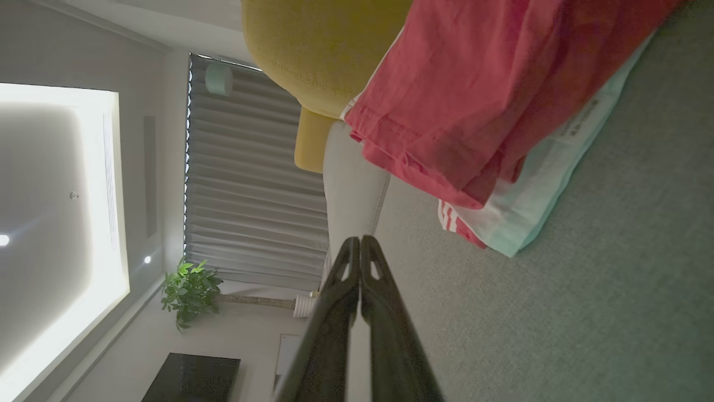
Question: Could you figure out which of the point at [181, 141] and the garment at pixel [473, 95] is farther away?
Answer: the point at [181, 141]

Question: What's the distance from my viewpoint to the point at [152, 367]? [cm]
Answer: around 264.6 cm

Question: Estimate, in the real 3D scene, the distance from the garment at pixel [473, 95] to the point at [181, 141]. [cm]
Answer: around 422.3 cm

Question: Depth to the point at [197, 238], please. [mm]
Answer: around 4012 mm

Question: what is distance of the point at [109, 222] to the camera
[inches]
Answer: around 103.5 in

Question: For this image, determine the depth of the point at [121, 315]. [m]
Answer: around 3.065 m

